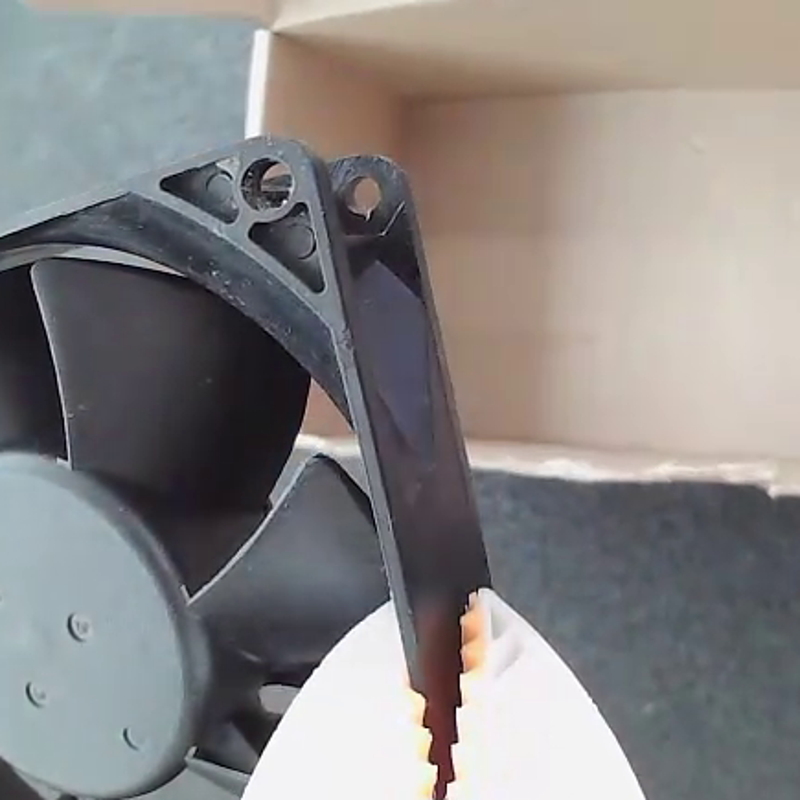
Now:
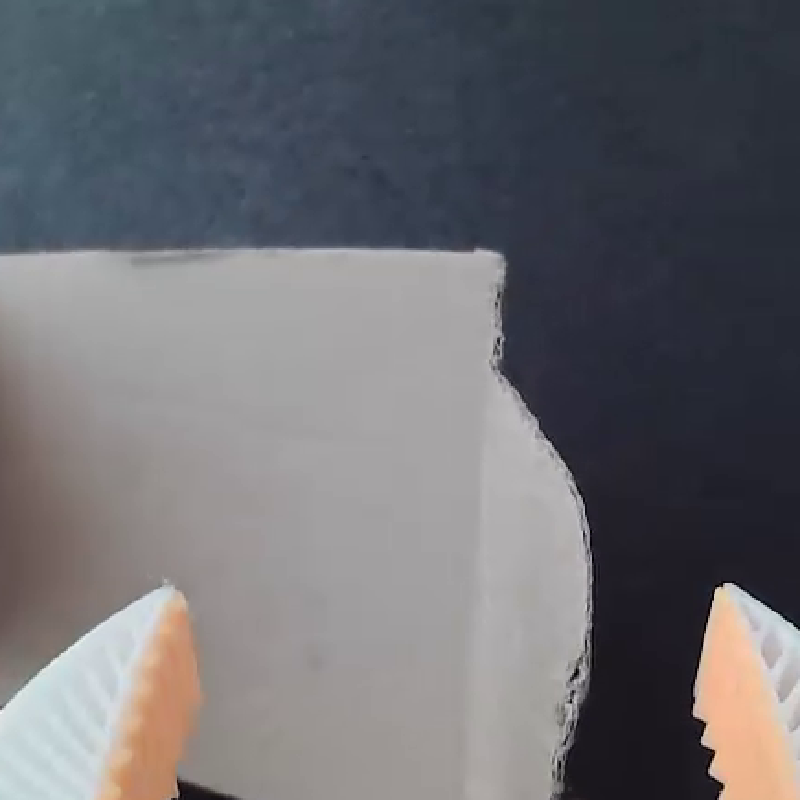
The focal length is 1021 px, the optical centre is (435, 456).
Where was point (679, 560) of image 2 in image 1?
out of view
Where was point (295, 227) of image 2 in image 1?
out of view
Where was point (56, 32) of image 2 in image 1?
out of view
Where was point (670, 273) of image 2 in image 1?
out of view
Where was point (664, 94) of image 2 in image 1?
out of view
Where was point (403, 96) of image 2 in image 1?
out of view
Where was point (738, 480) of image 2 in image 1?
out of view
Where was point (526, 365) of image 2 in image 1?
out of view
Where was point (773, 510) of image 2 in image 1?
out of view
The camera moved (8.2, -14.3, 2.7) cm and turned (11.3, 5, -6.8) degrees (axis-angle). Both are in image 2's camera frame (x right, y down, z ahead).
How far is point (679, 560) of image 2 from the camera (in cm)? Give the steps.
In image 1: out of view, so can't triangulate
Estimated depth ~ 28.8 cm
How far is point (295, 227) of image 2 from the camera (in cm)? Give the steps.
In image 1: out of view, so can't triangulate
Estimated depth ~ 36.4 cm
